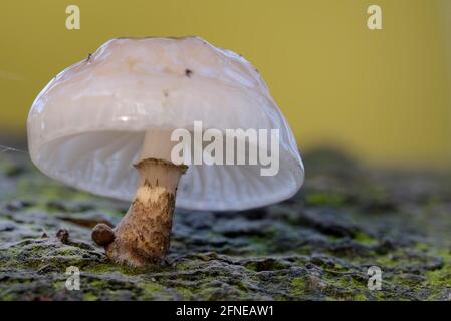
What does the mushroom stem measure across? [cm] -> 0.9
